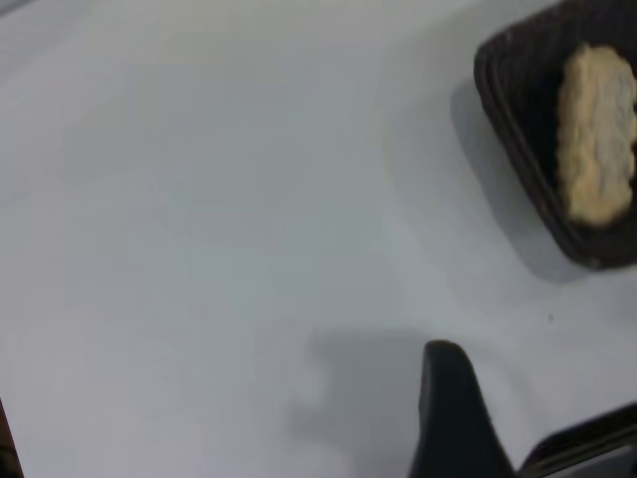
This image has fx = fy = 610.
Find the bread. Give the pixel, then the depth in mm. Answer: (596, 134), 466 millimetres
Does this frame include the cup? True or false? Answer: False.
